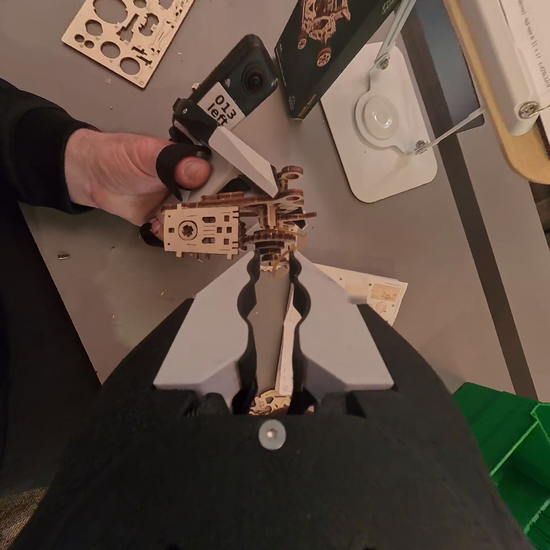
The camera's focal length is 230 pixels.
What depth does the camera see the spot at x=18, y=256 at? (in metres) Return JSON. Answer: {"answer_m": 0.243}
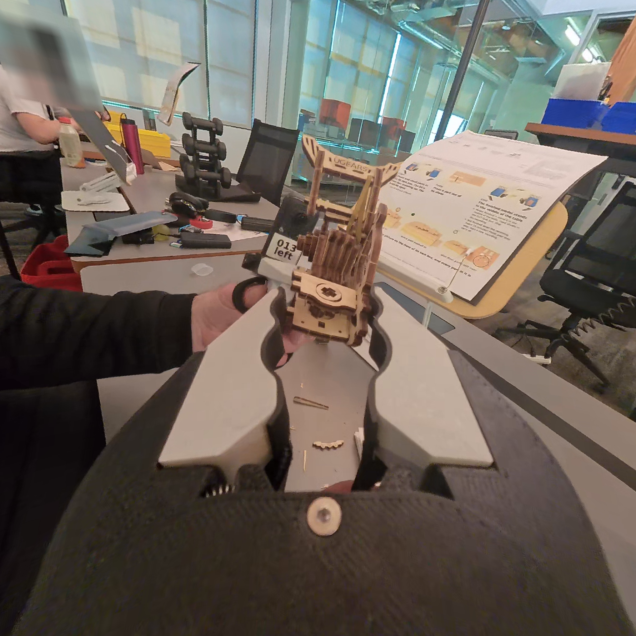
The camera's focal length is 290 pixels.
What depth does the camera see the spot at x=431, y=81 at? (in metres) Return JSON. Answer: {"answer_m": 4.699}
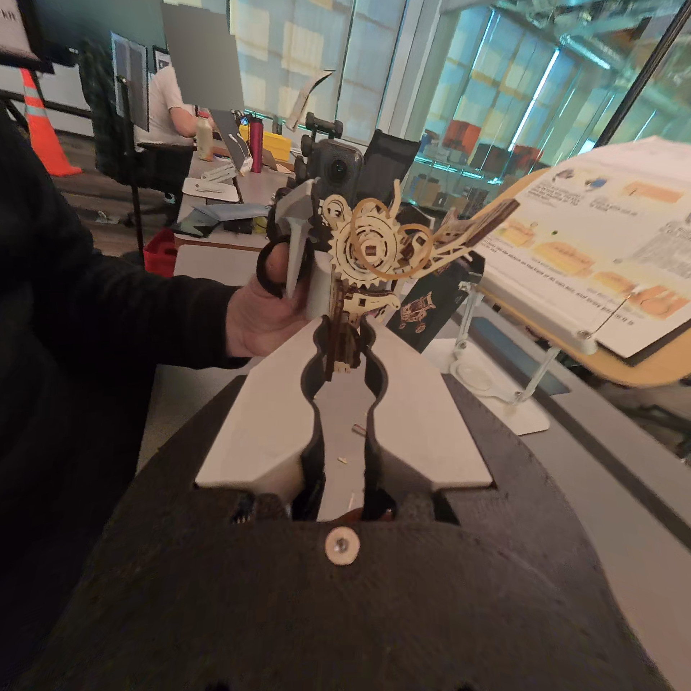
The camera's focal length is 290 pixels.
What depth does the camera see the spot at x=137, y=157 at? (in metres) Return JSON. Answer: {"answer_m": 1.732}
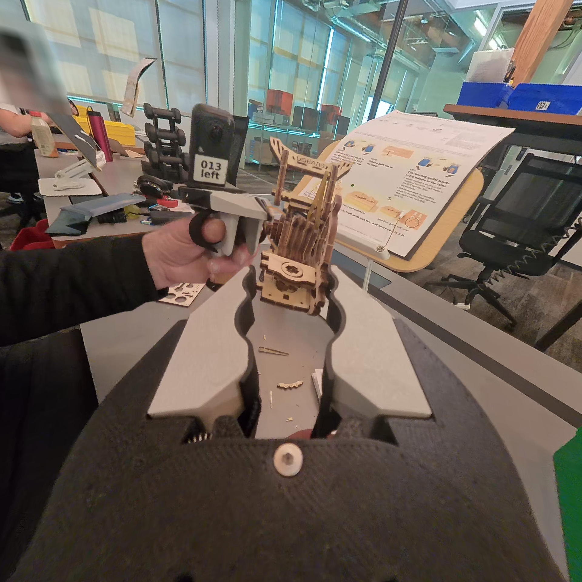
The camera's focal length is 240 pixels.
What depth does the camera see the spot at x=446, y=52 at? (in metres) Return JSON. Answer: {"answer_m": 3.381}
